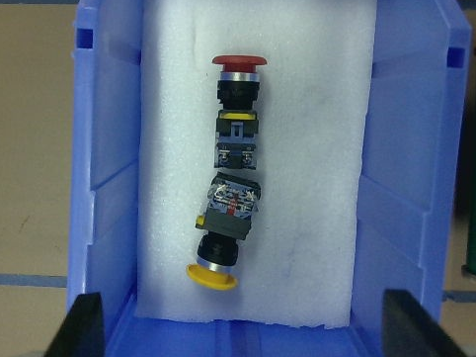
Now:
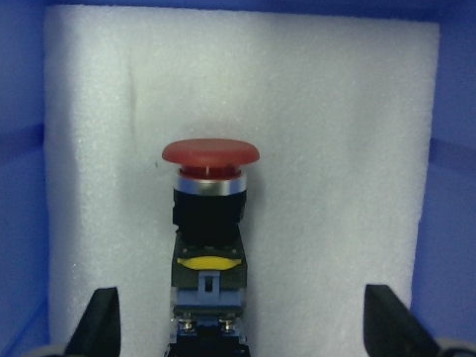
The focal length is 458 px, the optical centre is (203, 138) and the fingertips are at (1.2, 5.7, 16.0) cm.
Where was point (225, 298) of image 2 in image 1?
[246, 140]
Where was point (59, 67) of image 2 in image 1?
[152, 17]
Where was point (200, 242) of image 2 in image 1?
[232, 108]
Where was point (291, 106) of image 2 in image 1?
[288, 41]
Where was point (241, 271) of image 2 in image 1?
[255, 124]
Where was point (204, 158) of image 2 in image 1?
[236, 59]
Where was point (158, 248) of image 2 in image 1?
[206, 125]
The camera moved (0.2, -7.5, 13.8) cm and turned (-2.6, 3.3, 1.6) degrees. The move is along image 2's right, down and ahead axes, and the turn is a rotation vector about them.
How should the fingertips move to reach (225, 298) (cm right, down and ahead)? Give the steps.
Match in image 1: (246, 140)
Lens distortion: small
Corrected for the turn = (246, 140) rotated by (2.6, -3.3, -1.6) degrees = (219, 118)
Disparity in y = 118 − 298 = -180 px
Pixels from centre = 118 − 138 = -20 px
Depth = (focal length × move down − pixels from centre × move ahead) / disparity = (458 × (-7.5) − (-20) × 13.8) / (-180) = (-3435 − (-276)) / (-180) = -3159 / (-180) = 17.6 cm
Right of the camera = (x − centre x) × depth / focal length = (225 − 203) × 17.6 / 458 = 0.8 cm
Down from the camera = (y − centre y) × depth / focal length = (298 − 138) × 17.6 / 458 = 6.1 cm
From the fingertips = (right, down, depth) − fingertips = (0.8, 6.1, 17.6) − (1.2, 5.7, 16.0) = (-0.4, 0.4, 1.6) cm
Is that point where the fingertips would close? no
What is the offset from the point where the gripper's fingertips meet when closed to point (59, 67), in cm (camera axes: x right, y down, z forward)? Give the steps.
Match in image 1: (152, 17)
Lens distortion: small
Corrected for the turn = (152, 17) rotated by (2.6, -3.3, -1.6) degrees = (120, -5)
Disparity in y = -5 − 67 = -72 px
Pixels from centre = -5 − 138 = -143 px
Depth = (focal length × move down − pixels from centre × move ahead) / disparity = (458 × (-7.5) − (-143) × 13.8) / (-72) = (-3435 − (-1973.4)) / (-72) = -1461.6 / (-72) = 20.3 cm
Right of the camera = (x − centre x) × depth / focal length = (59 − 203) × 20.3 / 458 = -6.4 cm
Down from the camera = (y − centre y) × depth / focal length = (67 − 138) × 20.3 / 458 = -3.1 cm
From the fingertips = (right, down, depth) − fingertips = (-6.4, -3.1, 20.3) − (1.2, 5.7, 16.0) = (-7.6, -8.8, 4.3) cm
Is that point where the fingertips would close? no
